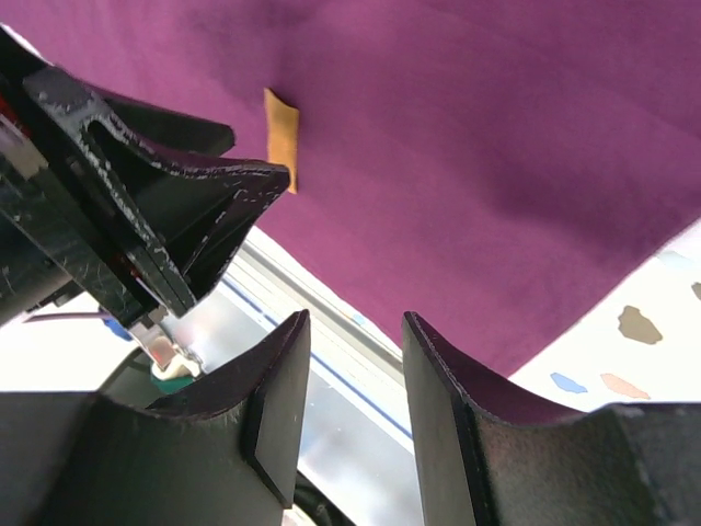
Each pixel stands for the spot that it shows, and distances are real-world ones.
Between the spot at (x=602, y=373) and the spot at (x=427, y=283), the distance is 9cm.
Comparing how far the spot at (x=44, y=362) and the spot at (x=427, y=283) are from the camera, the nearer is the spot at (x=427, y=283).
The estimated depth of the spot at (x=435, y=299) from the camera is 23cm.
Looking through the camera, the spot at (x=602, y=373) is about 19cm away.
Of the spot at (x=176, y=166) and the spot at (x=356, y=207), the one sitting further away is the spot at (x=356, y=207).
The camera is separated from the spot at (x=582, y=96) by 13cm.
